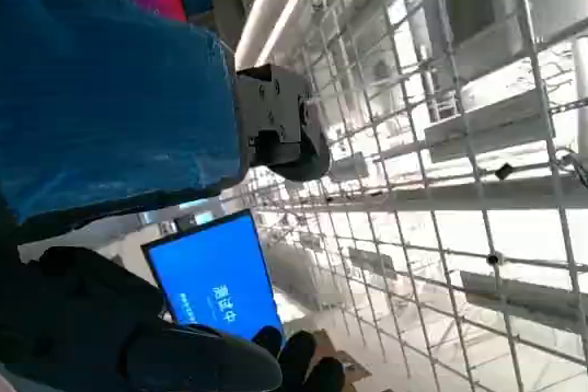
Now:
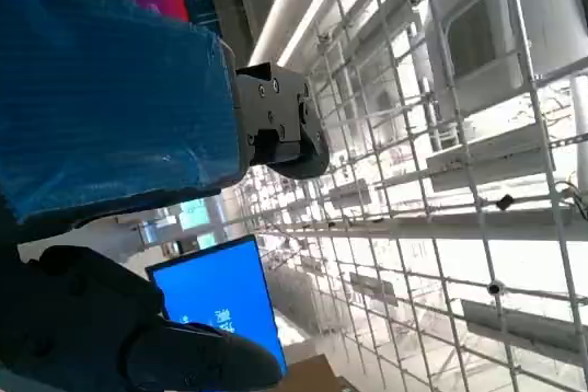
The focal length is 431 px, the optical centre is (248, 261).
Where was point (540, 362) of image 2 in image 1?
[538, 331]
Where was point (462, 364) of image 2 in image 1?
[461, 335]
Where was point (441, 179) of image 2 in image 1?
[440, 149]
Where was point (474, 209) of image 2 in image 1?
[473, 180]
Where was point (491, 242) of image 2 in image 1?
[490, 213]
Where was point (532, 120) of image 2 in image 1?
[532, 86]
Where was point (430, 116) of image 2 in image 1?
[428, 85]
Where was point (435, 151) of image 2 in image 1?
[433, 121]
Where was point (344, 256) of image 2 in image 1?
[342, 231]
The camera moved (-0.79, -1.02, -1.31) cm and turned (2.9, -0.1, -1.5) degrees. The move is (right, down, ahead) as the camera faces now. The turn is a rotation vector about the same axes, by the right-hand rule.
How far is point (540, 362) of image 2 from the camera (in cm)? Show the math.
Same point in image 1: (538, 331)
Lens distortion: small
Corrected for the turn = (538, 331) rotated by (-2.9, 0.1, 1.5) degrees = (540, 361)
Shift in y = 361 - 362 = -1 px, too small to triangulate
Depth ≈ 308.7 cm
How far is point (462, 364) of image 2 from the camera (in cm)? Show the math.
Same point in image 1: (461, 335)
Lens distortion: small
Corrected for the turn = (461, 335) rotated by (-2.9, 0.1, 1.5) degrees = (462, 363)
Shift in y = 363 - 364 = -1 px, too small to triangulate
Depth ≈ 374.2 cm
